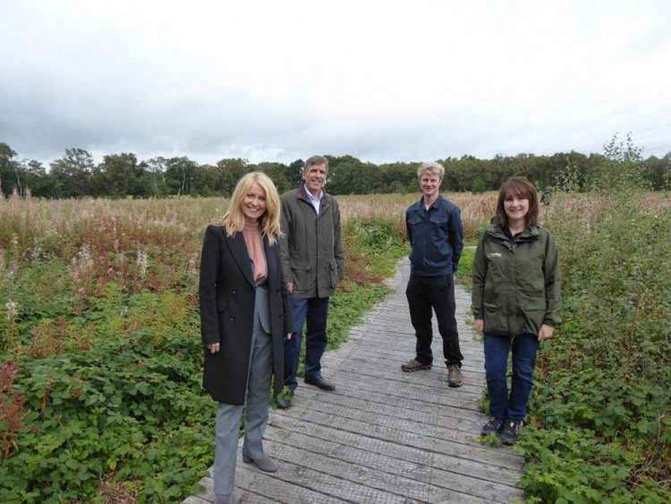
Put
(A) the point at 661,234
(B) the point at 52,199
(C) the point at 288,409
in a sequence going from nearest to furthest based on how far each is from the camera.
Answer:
1. (C) the point at 288,409
2. (A) the point at 661,234
3. (B) the point at 52,199

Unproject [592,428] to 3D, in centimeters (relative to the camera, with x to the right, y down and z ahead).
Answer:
(209, 143, 325)

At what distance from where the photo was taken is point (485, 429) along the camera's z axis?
3.24 m

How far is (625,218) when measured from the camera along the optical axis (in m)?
6.30

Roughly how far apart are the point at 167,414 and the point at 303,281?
1634 millimetres

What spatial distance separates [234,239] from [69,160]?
67.1 meters

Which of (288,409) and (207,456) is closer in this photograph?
(207,456)

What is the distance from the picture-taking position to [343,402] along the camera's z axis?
382 cm

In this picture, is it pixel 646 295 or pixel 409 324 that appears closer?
pixel 646 295

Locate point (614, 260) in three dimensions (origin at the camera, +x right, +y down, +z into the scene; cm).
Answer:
(374, 11, 536)

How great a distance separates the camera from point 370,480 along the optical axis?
8.88ft

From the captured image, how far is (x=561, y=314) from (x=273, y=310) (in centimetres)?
459

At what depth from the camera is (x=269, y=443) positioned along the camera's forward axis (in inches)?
124

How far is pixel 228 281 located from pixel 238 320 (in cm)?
24

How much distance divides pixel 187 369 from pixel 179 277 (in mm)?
2693

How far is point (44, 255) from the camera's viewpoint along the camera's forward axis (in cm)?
632

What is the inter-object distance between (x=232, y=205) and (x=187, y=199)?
1186 centimetres

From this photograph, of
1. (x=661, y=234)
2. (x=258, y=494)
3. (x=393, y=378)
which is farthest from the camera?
(x=661, y=234)

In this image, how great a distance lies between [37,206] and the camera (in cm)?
796

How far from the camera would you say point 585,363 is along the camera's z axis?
409 centimetres

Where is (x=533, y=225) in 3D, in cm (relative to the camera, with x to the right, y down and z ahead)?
(153, -20, 309)

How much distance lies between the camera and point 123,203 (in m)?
11.4

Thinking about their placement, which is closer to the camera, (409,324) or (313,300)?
(313,300)
